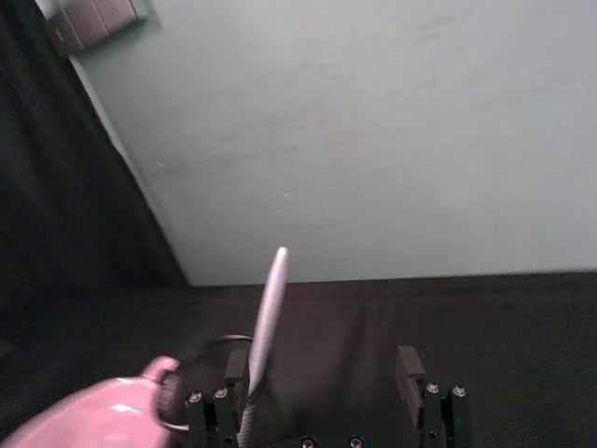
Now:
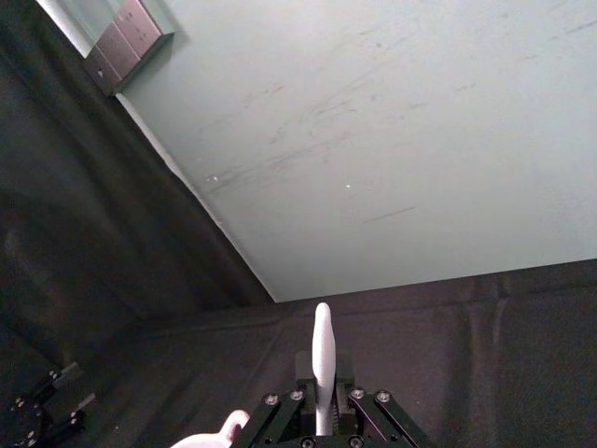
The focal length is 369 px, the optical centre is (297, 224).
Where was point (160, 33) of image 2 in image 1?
[134, 13]
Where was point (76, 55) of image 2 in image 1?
[36, 12]
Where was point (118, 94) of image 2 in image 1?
[72, 59]
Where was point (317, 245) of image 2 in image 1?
[247, 245]
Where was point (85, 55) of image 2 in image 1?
[47, 16]
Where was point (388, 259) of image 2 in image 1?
[309, 266]
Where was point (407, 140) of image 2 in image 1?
[343, 163]
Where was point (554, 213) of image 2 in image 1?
[447, 246]
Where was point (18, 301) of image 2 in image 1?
out of view
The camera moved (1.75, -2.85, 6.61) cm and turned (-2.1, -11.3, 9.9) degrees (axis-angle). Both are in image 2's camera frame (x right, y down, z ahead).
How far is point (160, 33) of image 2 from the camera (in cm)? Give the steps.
Match in image 1: (134, 13)
Lens distortion: small
Corrected for the turn = (134, 13) rotated by (2.1, 11.3, -9.9) degrees = (180, 35)
Shift in x = 180 - 160 = 20 px
Pixels from centre = 180 - 297 = -117 px
Depth = (focal length × move right - pixels from centre × move ahead) / shift = (369 × 1.75 - (-117) × 6.61) / 20 = (645.75 - (-773.37)) / 20 = 1419.12 / 20 = 71.0 cm
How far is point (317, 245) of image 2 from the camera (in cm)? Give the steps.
Match in image 1: (247, 245)
Lens distortion: small
Corrected for the turn = (247, 245) rotated by (2.1, 11.3, -9.9) degrees = (323, 233)
Shift in y = 233 - 245 = -12 px
Pixels from centre = 233 - 224 = 9 px
Depth = (focal length × move down - pixels from centre × move ahead) / shift = (369 × (-2.85) - 9 × 6.61) / (-12) = (-1051.65 - 59.49) / (-12) = -1111.14 / (-12) = 92.6 cm
